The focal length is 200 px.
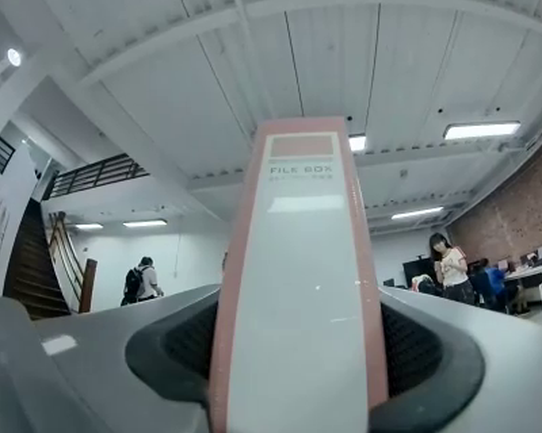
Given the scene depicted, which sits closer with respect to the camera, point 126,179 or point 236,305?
point 236,305

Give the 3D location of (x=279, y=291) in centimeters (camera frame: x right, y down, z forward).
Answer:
(0.3, 3.2, 8.7)

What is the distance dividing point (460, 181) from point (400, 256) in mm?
2432

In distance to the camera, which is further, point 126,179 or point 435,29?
point 126,179

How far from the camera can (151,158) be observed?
2.556 metres

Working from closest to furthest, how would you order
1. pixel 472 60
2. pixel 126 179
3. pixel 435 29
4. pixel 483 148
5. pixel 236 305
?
pixel 236 305, pixel 435 29, pixel 472 60, pixel 483 148, pixel 126 179

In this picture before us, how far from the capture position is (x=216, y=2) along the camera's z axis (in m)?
1.008

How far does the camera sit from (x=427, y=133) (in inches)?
82.85

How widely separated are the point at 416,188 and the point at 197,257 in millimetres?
4726

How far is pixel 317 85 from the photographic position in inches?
65.99

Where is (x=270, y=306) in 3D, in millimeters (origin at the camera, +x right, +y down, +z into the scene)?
(-1, 38, 85)

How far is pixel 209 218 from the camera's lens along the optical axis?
451.2 centimetres

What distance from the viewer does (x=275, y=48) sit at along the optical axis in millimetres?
1352

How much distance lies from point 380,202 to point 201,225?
3923mm

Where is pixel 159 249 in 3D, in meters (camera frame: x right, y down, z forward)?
(-2.598, 0.814, 4.626)

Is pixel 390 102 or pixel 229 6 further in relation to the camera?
pixel 390 102

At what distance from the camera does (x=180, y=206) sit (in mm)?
4273

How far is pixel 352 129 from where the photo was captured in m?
2.166

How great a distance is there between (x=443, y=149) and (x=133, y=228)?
22.508 feet

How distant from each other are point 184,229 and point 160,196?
0.985 meters

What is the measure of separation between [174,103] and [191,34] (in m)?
0.928

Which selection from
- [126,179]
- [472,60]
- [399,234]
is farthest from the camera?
[399,234]

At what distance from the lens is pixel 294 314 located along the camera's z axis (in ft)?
0.271
